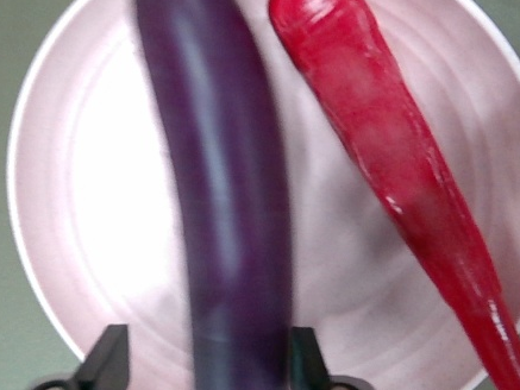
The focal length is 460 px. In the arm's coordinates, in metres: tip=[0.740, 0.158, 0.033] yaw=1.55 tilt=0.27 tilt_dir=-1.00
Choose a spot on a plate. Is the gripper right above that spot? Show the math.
Plate: at (91, 187)
Where the gripper would land: (210, 348)
Gap right in the picture ~ -0.061 m
Gap up in the picture ~ 0.049 m
Picture right, in the arm's axes = (cos(yaw), sin(yaw)) = (cos(1.55), sin(1.55)) = (0.021, 1.000)
Picture up, in the arm's axes = (-sin(yaw), cos(yaw)) = (-1.000, 0.021)
Move = gap right * picture right + gap up * picture up = -0.061 * (0.021, 1.000) + 0.049 * (-1.000, 0.021) = (-0.050, -0.060) m
Target = tip + move = (0.740, 0.158) + (-0.050, -0.060) = (0.690, 0.098) m
Distance to move = sqrt((-0.050)**2 + (-0.060)**2) = 0.078 m
Lined up (within 0.02 m)? 0.078 >= 0.02, so no
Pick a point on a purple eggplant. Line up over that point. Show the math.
Purple eggplant: at (210, 82)
Where the gripper would land: (210, 348)
Gap right in the picture ~ 0.003 m
Gap up in the picture ~ 0.093 m
Picture right, in the arm's axes = (cos(yaw), sin(yaw)) = (cos(1.55), sin(1.55)) = (0.021, 1.000)
Picture up, in the arm's axes = (-sin(yaw), cos(yaw)) = (-1.000, 0.021)
Move = gap right * picture right + gap up * picture up = 0.003 * (0.021, 1.000) + 0.093 * (-1.000, 0.021) = (-0.093, 0.005) m
Target = tip + move = (0.740, 0.158) + (-0.093, 0.005) = (0.647, 0.163) m
Distance to move = sqrt((-0.093)**2 + 0.005**2) = 0.093 m
Lined up to begin with (within 0.02 m)? 0.093 >= 0.02, so no
